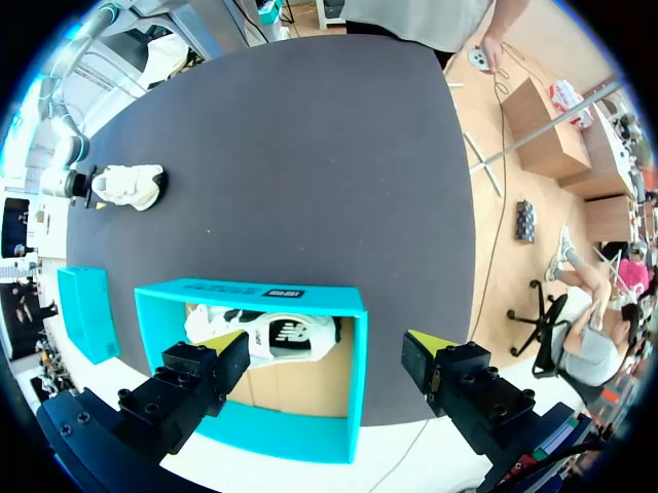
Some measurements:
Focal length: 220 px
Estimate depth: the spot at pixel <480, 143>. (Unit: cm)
101.7 cm
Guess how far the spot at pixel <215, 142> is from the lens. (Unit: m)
0.387 m
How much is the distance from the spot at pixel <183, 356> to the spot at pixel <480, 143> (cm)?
159.6 cm
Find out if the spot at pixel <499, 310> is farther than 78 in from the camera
no
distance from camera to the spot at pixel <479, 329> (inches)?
41.6 in
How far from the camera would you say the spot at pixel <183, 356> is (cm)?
6.2 cm
